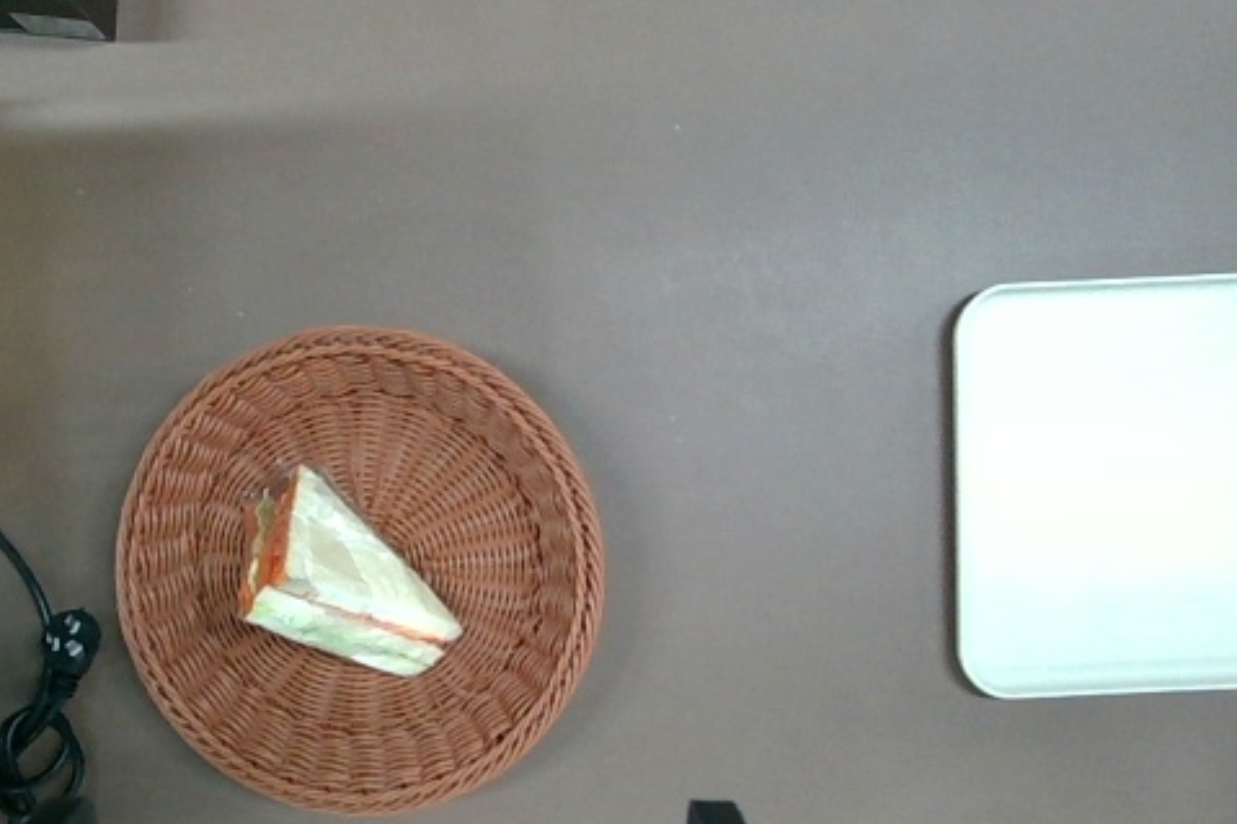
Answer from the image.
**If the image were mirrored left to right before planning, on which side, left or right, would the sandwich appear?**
Right

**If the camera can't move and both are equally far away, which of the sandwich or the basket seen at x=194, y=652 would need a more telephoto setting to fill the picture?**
The sandwich

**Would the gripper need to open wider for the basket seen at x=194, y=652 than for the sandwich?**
Yes

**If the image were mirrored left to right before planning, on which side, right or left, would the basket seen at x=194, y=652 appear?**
Right

